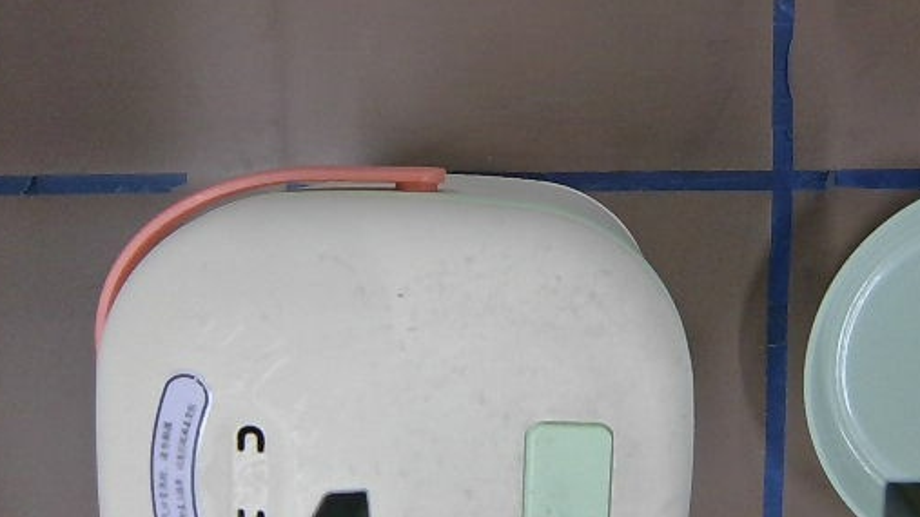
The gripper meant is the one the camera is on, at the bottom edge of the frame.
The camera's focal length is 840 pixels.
- How far apart are the jaw tips and the button at x=568, y=454?
- Approx. 8.9 centimetres.
